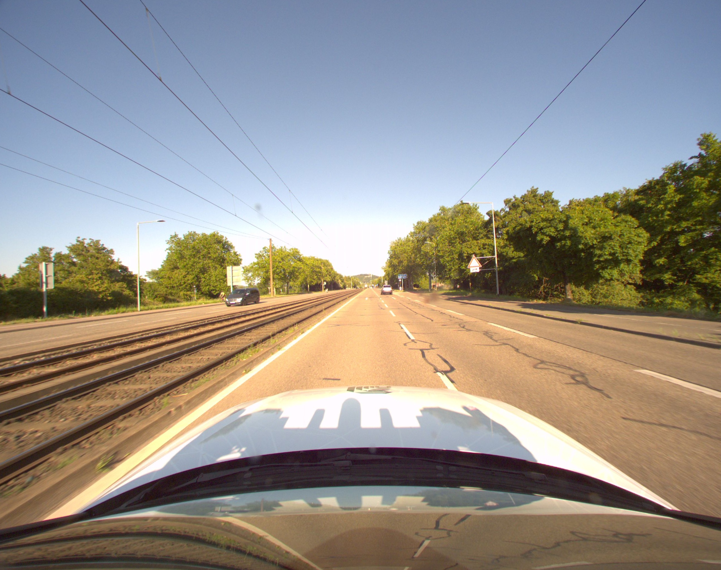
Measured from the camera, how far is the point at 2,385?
4.60 m

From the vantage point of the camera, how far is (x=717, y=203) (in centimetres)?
772

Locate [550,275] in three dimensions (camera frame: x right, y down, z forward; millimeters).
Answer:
(12456, -488, 18225)

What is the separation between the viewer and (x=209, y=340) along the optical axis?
8945 mm

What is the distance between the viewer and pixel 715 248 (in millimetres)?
19729

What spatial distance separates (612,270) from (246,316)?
21.0 meters

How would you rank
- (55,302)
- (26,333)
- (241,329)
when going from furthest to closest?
1. (55,302)
2. (26,333)
3. (241,329)

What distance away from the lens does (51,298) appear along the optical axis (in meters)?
21.2

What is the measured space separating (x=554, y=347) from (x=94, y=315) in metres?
30.2

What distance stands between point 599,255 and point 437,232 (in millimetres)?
37886

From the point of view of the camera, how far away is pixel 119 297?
2786 centimetres

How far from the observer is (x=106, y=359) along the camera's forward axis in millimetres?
6487

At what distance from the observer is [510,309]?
49.3ft

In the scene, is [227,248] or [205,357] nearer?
[205,357]

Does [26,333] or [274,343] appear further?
[26,333]

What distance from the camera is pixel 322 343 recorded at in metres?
7.24

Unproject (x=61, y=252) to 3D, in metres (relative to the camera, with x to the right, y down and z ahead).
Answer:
(-34.15, -3.44, 30.27)

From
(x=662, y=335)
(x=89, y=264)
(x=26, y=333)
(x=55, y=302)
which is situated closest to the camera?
(x=662, y=335)

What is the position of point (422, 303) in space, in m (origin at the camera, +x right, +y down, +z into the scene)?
(4.85, 1.66, 22.77)

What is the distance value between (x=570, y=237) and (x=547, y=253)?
1815mm

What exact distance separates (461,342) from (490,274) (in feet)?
69.0

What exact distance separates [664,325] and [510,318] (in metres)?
4.48

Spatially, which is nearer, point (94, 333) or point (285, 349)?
point (285, 349)
